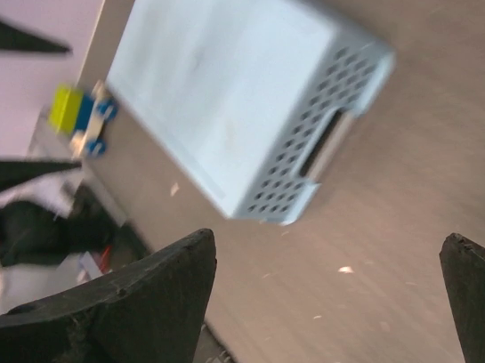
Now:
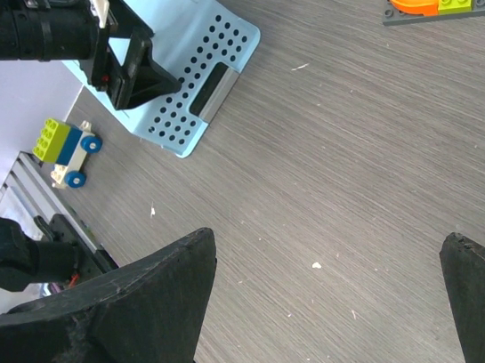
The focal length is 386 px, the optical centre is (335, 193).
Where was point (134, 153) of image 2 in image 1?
hidden
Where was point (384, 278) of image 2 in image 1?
[420, 295]
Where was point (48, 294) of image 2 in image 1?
[84, 260]
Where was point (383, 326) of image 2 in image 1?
[417, 343]
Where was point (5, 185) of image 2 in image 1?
[31, 148]
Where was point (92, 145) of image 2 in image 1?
[108, 110]
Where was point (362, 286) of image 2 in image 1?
[395, 298]
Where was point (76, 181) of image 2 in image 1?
[96, 149]
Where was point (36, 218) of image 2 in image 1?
[62, 188]
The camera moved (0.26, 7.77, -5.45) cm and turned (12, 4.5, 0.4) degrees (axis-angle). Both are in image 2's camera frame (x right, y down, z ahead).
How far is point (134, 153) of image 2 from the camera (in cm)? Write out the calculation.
Match in image 1: hidden, so can't triangulate
Estimated depth ~ 59.0 cm
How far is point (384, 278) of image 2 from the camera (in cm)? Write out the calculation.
Match in image 1: (420, 295)
Lens distortion: small
Without the rotation = (420, 295) rotated by (-12, -4.5, -0.4) degrees = (395, 385)
Disparity in y = 385 - 278 = 107 px
Pixels from centre = 385 - 193 = 192 px
Depth = (focal length * move down - pixels from centre * move ahead) / disparity = (386 * 7.77 - 192 * (-5.45)) / 107 = (2999.22 - (-1046.4)) / 107 = 4045.62 / 107 = 37.8 cm
